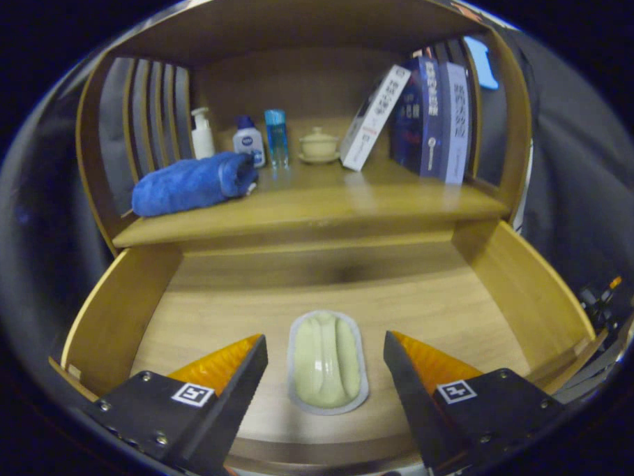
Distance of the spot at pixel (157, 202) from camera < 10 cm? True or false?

False

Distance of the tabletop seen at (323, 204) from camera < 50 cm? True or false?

True

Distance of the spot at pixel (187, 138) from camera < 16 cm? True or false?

False

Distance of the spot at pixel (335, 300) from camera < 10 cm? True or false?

False

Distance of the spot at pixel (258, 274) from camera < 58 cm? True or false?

True

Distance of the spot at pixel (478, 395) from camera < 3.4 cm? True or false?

False

